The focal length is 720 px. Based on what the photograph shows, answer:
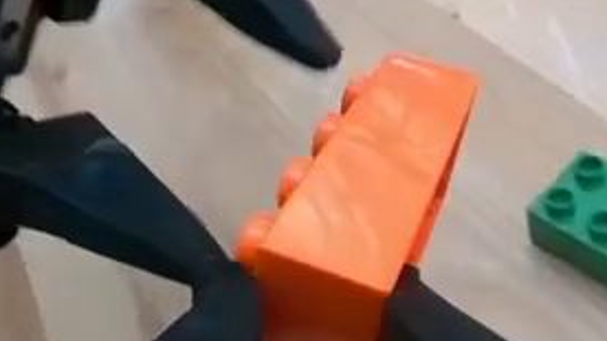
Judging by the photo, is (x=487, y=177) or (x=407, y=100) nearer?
(x=407, y=100)

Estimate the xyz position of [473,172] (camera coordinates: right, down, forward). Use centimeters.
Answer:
(6.6, 0.1, 28.3)

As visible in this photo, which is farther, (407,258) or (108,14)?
(108,14)

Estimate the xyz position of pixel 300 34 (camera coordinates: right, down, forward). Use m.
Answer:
(-0.001, -0.025, 0.133)

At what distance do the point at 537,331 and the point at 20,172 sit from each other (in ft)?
0.544

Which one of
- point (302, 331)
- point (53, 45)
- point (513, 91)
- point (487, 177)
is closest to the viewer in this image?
point (302, 331)

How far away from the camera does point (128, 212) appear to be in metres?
0.165

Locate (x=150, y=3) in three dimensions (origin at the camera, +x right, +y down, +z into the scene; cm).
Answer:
(-9.8, -10.6, 44.8)

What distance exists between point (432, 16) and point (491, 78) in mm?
56

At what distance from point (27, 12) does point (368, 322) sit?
12.0cm

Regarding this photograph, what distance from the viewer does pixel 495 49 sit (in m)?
0.323

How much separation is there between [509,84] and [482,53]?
0.024m

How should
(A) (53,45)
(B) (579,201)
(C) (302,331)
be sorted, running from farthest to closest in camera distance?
(A) (53,45), (B) (579,201), (C) (302,331)

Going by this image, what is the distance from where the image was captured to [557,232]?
0.776 ft

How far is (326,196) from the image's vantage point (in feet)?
0.345

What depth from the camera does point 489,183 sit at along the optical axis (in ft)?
0.910

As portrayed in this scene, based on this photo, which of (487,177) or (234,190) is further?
(234,190)

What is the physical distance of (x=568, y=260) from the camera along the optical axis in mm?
244

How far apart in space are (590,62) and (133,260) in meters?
0.220

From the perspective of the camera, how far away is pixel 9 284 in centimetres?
32.4

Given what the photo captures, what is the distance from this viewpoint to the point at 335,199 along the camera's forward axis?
0.345ft

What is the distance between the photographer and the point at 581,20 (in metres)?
0.317

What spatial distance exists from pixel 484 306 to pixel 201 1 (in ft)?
0.516
